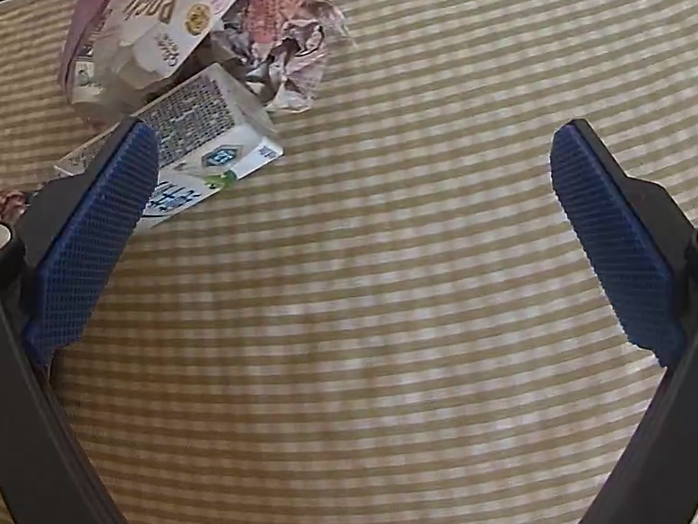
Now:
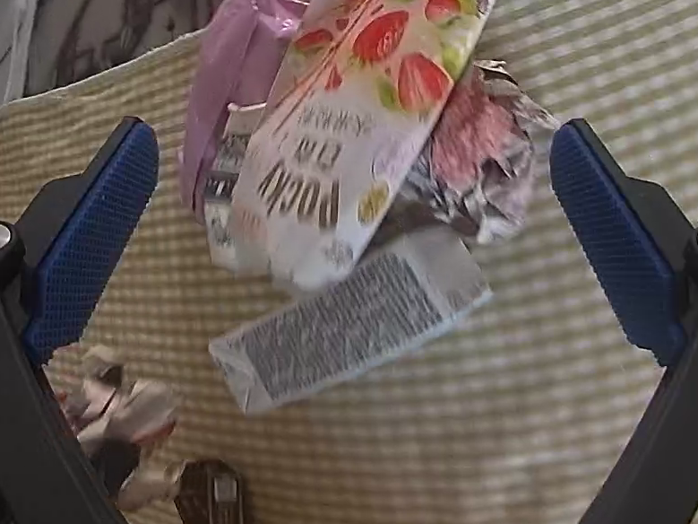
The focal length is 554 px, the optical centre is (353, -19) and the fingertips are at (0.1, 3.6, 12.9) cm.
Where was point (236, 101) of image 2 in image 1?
out of view
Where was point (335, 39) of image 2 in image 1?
out of view
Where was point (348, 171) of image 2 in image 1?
out of view
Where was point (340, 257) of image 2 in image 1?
[169, 52]
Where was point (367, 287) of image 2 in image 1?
[184, 100]
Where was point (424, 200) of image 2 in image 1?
[236, 55]
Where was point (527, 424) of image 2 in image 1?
[304, 273]
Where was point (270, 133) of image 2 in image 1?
out of view
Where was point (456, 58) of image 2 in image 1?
out of view
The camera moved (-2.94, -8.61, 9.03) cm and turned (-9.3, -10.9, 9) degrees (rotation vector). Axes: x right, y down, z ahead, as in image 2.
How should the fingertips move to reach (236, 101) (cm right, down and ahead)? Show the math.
Match in image 1: out of view, so can't triangulate
Estimated depth ~ 25.5 cm
Right of the camera ~ -5.6 cm
Down from the camera ~ 5.7 cm
Offset = (right, down, depth) - fingertips = (-5.6, 5.7, 25.5) - (0.1, 3.6, 12.9) = (-5.7, 2.1, 12.6) cm
Is that point where the fingertips would close? no
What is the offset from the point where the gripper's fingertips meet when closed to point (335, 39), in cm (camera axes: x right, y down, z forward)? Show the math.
Match in image 1: out of view, so can't triangulate
Estimated depth ~ 20.4 cm
Right of the camera = (x - centre x) * depth / focal length = (335 - 353) * 20.4 / 554 = -0.7 cm
Down from the camera = (y - centre y) * depth / focal length = (39 - (-19)) * 20.4 / 554 = 2.1 cm
Offset = (right, down, depth) - fingertips = (-0.7, 2.1, 20.4) - (0.1, 3.6, 12.9) = (-0.8, -1.5, 7.5) cm
Is that point where the fingertips would close? no
